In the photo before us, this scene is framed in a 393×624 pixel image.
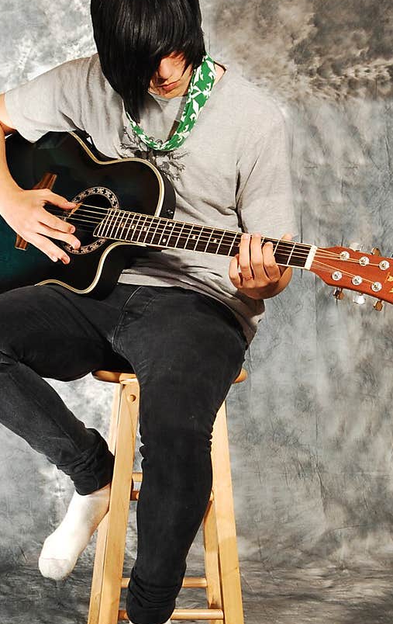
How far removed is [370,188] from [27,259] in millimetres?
1277

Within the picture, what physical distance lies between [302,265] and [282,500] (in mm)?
1295

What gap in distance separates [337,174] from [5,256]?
4.05 ft

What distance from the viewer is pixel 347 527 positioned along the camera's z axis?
2893mm

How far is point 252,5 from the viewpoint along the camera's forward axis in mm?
2962

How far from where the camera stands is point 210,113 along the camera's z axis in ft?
6.80

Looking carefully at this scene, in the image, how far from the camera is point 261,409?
295cm

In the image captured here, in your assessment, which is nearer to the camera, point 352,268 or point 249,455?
point 352,268

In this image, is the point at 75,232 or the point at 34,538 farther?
the point at 34,538

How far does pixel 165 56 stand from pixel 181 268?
1.45ft

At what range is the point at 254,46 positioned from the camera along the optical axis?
2.96 metres

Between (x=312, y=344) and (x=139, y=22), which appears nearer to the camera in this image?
(x=139, y=22)

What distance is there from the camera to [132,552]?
288 centimetres

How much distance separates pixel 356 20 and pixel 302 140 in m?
0.39

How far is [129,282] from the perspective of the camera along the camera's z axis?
6.86 feet

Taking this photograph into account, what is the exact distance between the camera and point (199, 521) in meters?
1.79

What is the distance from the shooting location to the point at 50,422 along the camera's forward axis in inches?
76.9

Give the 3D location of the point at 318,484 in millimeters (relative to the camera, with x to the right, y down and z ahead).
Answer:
(370, 525, 2931)

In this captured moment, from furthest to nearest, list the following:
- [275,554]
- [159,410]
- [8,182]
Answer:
[275,554], [8,182], [159,410]

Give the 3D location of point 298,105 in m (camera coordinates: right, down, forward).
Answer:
(0.31, -0.62, 2.96)

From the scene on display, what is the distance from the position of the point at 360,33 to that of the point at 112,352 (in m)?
1.44

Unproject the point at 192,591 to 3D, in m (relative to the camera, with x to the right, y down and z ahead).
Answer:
(-0.01, 0.78, 2.64)

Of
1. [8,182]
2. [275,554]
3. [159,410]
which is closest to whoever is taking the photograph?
[159,410]
